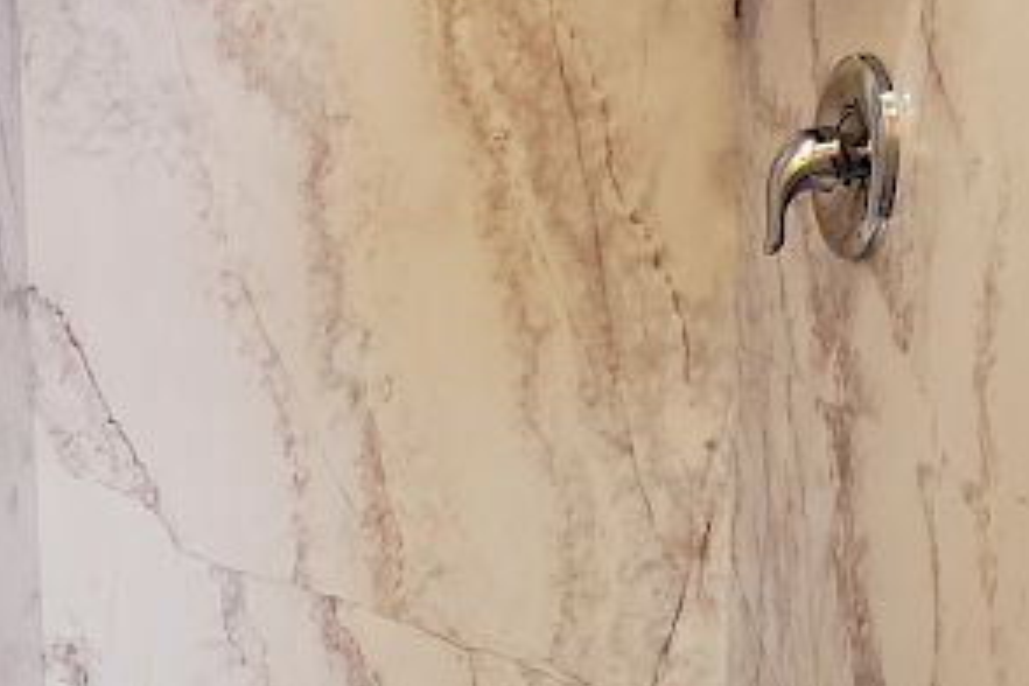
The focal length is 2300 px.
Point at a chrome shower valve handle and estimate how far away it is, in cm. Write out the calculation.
Location: (841, 162)
Opposite edges: (775, 253), (873, 57)
Apparent span = √((873 − 775)² + (253 − 57)²) = 219 px
Actual span ≈ 15.1 cm
Depth = focal length × actual span / apparent span = 2300 × 15.1 / 219 = 158.6 cm
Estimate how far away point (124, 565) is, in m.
2.032
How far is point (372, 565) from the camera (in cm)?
202.5
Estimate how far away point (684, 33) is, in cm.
197.3
